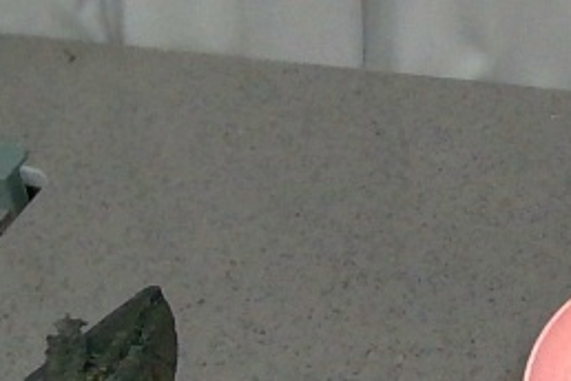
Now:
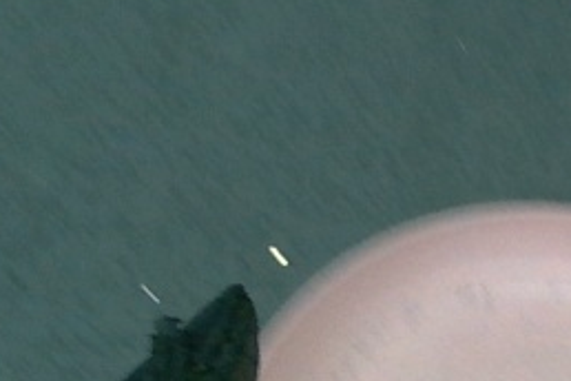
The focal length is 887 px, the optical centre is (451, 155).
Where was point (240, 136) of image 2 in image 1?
[468, 217]
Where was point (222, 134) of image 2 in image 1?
[454, 216]
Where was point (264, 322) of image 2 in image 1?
[515, 338]
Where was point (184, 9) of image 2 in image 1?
[405, 130]
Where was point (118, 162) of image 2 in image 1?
[385, 234]
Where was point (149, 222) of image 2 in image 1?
[418, 274]
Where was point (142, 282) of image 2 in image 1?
[423, 312]
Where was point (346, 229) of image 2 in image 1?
[559, 280]
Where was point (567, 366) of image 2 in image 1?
out of view
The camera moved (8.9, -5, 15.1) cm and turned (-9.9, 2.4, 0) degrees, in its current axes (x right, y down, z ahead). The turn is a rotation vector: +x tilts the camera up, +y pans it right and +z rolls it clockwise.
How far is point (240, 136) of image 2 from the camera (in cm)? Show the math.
In image 1: (468, 217)
Lens distortion: small
Without the rotation = (468, 217) rotated by (9.9, -2.4, 0) degrees = (431, 63)
Disparity in x = 431 − 240 = 191 px
Pixels from centre = 431 − 451 = -20 px
Depth = (focal length × move right − pixels from centre × move ahead) / disparity = (887 × 8.9 − (-20) × 15.1) / 191 = (7894.3 − (-302)) / 191 = 8196.3 / 191 = 42.9 cm
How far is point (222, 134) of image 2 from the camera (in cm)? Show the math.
In image 1: (454, 216)
Lens distortion: small
Without the rotation = (454, 216) rotated by (9.9, -2.4, 0) degrees = (417, 62)
Disparity in x = 417 − 222 = 195 px
Pixels from centre = 417 − 451 = -34 px
Depth = (focal length × move right − pixels from centre × move ahead) / disparity = (887 × 8.9 − (-34) × 15.1) / 195 = (7894.3 − (-513.4)) / 195 = 8407.7 / 195 = 43.1 cm
